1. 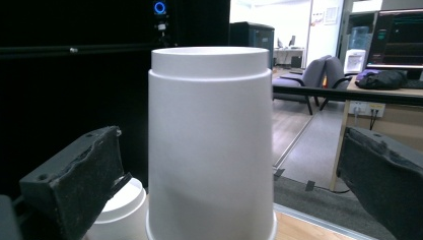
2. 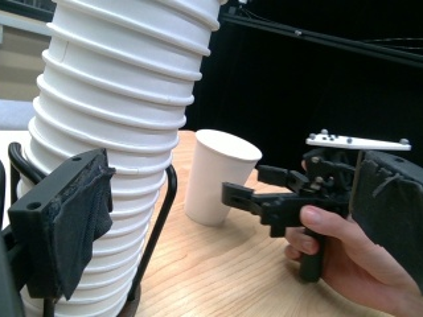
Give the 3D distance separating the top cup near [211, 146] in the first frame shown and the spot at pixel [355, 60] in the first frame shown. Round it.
About 496 cm.
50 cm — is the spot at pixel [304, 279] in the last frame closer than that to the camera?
Yes.
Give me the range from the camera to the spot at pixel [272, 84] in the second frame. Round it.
About 139 cm.
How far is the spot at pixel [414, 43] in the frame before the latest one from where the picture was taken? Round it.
About 139 cm.
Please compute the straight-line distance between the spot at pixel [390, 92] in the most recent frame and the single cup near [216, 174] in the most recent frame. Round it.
About 101 cm.
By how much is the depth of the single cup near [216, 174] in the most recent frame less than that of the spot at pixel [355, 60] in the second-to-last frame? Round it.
376 cm.
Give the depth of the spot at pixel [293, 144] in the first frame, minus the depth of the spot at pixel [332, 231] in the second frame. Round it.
203 cm.
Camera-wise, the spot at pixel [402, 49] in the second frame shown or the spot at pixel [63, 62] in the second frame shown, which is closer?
The spot at pixel [63, 62] in the second frame shown.
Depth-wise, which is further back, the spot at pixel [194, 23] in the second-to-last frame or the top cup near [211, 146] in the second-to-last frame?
The spot at pixel [194, 23] in the second-to-last frame.
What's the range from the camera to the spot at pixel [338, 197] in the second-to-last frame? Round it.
About 152 cm.
